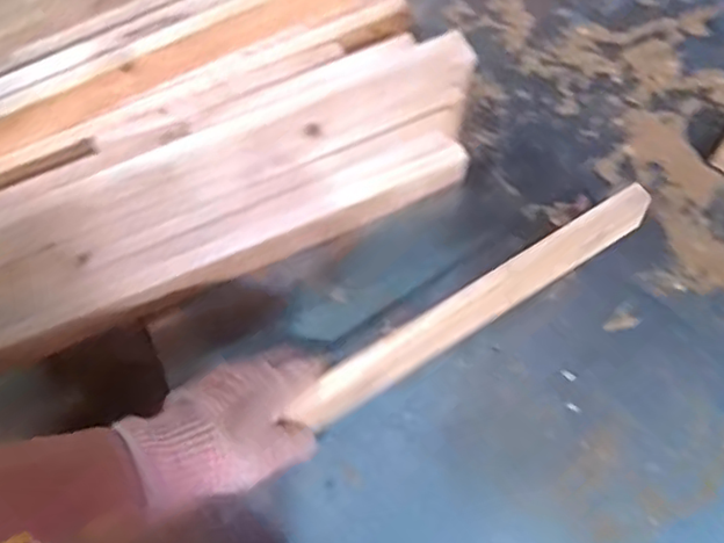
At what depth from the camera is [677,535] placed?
1.878 ft

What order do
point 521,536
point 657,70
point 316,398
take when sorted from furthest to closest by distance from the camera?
1. point 657,70
2. point 521,536
3. point 316,398

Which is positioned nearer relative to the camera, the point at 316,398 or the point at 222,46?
the point at 316,398

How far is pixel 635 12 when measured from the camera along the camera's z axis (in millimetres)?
761

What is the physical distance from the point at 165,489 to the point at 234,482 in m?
0.045

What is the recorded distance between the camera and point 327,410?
21.51 inches

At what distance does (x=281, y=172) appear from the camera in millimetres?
645

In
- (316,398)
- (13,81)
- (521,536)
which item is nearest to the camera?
(316,398)

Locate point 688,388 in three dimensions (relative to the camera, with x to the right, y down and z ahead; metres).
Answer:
(0.283, 0.101, 0.613)

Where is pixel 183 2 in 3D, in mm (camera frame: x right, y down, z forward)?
(-165, -249, 655)

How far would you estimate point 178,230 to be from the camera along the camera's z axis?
2.072 feet

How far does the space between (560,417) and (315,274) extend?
253 mm

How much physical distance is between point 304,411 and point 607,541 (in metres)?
0.272

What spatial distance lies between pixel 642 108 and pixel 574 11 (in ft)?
0.449

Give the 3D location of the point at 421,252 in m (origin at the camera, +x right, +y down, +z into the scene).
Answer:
(0.056, -0.018, 0.661)

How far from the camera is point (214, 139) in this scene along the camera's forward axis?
0.663 m

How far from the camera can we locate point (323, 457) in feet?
1.970

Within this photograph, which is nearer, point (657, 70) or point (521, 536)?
point (521, 536)

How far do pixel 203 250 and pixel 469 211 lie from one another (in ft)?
0.825

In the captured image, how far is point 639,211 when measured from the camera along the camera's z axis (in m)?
0.556

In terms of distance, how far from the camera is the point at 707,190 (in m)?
0.674

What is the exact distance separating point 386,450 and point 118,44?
0.433 metres

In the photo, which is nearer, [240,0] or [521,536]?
[521,536]
